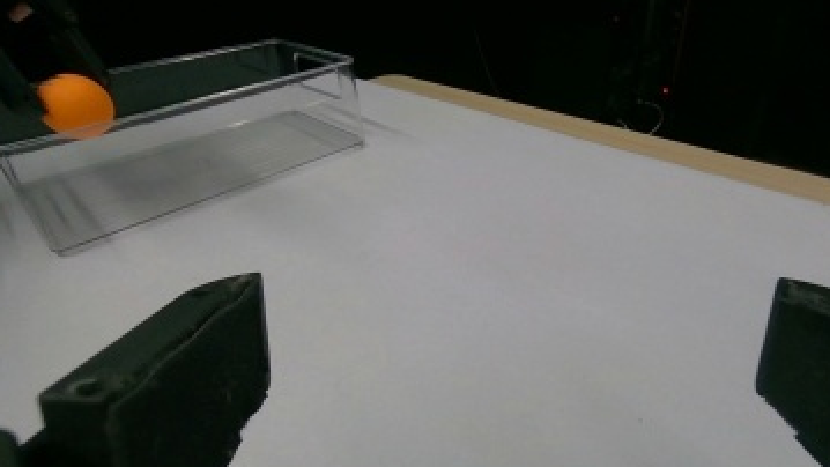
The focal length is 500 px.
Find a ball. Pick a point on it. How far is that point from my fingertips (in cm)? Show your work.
Where the fingertips would meet: at (501, 281), depth ≈ 11.2 cm
Ball: at (77, 102), depth ≈ 31.5 cm
Ahead = object depth - fingertip depth = 31.5 - 11.2 = 20.3 cm
Right of the fingertips ≈ -25.1 cm
Down from the fingertips ≈ -10.0 cm
Total distance = √(ahead² + right² + down²) = √(20.3² + (-25.1)² + (-10.0)²) = 33.8 cm
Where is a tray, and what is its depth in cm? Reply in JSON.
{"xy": [320, 102], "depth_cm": 45.1}
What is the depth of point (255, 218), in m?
0.367
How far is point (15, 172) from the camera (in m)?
0.324
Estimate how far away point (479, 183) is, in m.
0.395
